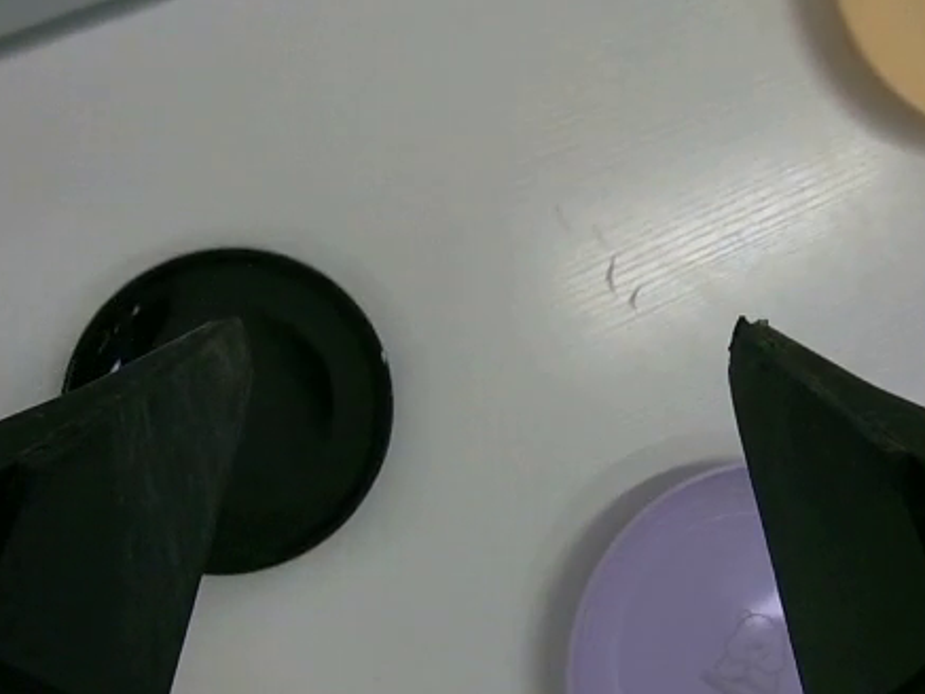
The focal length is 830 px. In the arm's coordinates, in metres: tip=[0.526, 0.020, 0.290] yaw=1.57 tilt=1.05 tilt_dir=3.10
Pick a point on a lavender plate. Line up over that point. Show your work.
Lavender plate: pixel (678, 659)
Going straight down, the gripper lands at: (470, 369)
Error right in the picture ~ 0.103 m
Error up in the picture ~ -0.143 m
Picture right, in the arm's axes = (cos(yaw), sin(yaw)) = (cos(1.57), sin(1.57)) = (0.001, 1.000)
Picture up, in the arm's axes = (-sin(yaw), cos(yaw)) = (-1.000, 0.001)
Move = error right * picture right + error up * picture up = 0.103 * (0.001, 1.000) + (-0.143) * (-1.000, 0.001) = (0.143, 0.103) m
Goal = tip + move = (0.526, 0.020) + (0.143, 0.103) = (0.669, 0.123) m
Length of the move = sqrt(0.143**2 + 0.103**2) = 0.176 m
Lined up already (within 0.02 m)? 0.176 >= 0.02, so no
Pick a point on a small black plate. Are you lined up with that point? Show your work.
Small black plate: pixel (320, 400)
Going straight down, the gripper lands at: (470, 369)
Error right in the picture ~ -0.071 m
Error up in the picture ~ -0.015 m
Picture right, in the arm's axes = (cos(yaw), sin(yaw)) = (cos(1.57), sin(1.57)) = (0.001, 1.000)
Picture up, in the arm's axes = (-sin(yaw), cos(yaw)) = (-1.000, 0.001)
Move = error right * picture right + error up * picture up = -0.071 * (0.001, 1.000) + (-0.015) * (-1.000, 0.001) = (0.015, -0.071) m
Goal = tip + move = (0.526, 0.020) + (0.015, -0.071) = (0.541, -0.051) m
Length of the move = sqrt(0.015**2 + (-0.071)**2) = 0.073 m
Lined up (within 0.02 m)? 0.073 >= 0.02, so no
